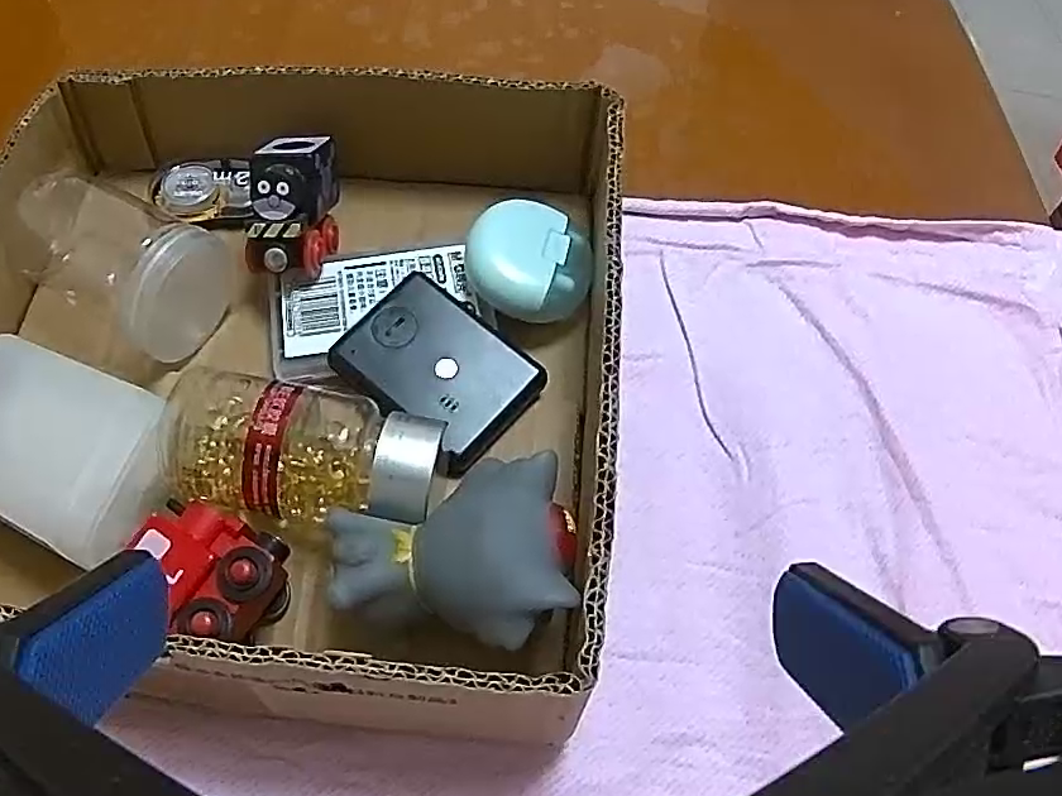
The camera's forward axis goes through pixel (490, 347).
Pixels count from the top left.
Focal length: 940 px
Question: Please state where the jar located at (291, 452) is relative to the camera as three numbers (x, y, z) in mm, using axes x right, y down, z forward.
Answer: (-58, 33, 292)

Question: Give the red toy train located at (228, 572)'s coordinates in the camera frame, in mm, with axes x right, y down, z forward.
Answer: (-79, 72, 288)

